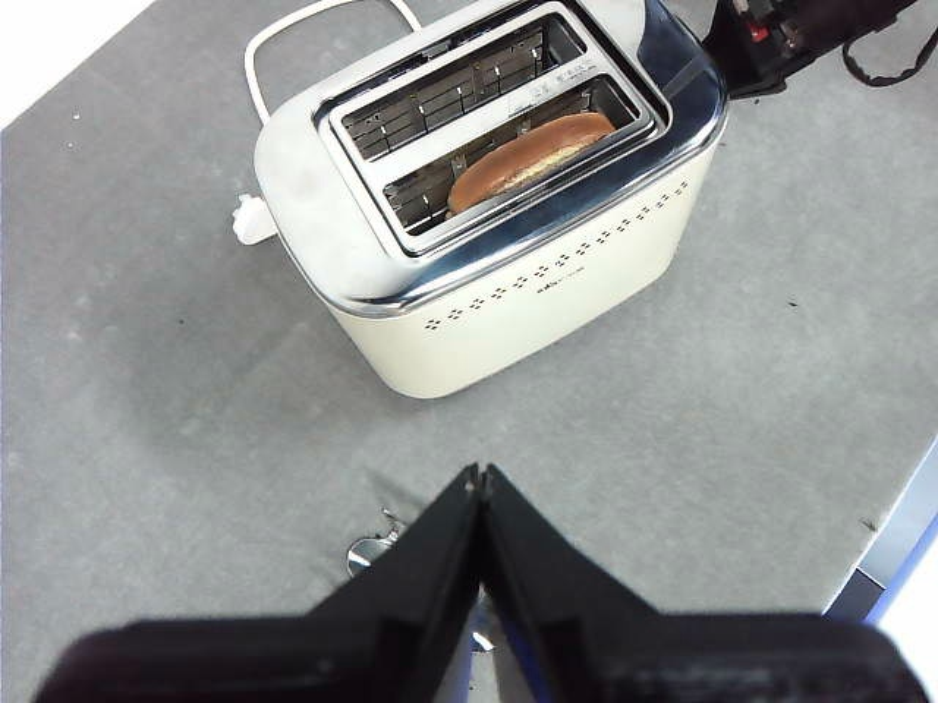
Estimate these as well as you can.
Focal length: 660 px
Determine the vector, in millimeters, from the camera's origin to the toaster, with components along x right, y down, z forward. -18, -28, 337
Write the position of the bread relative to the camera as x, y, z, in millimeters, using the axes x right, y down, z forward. 21, -97, 336
